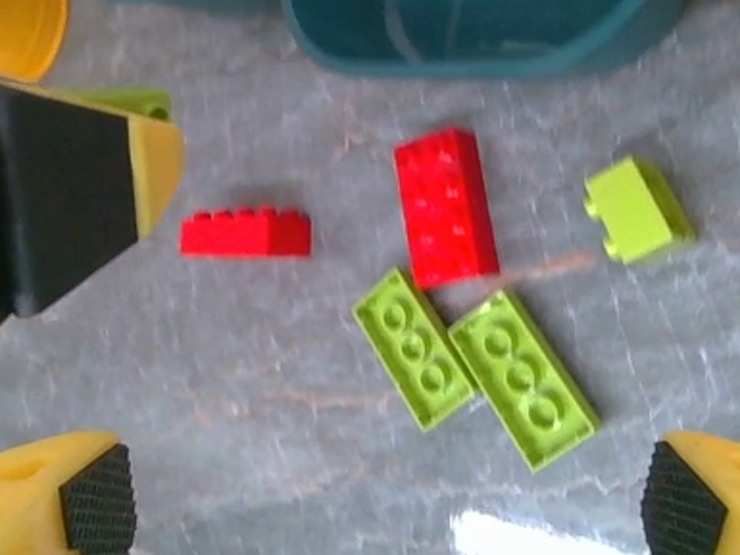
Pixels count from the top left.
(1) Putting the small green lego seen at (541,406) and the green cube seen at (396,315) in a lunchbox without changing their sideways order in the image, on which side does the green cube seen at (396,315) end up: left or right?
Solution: Left
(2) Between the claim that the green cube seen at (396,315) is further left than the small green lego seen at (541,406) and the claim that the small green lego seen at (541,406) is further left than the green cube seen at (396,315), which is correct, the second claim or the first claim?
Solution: The first claim
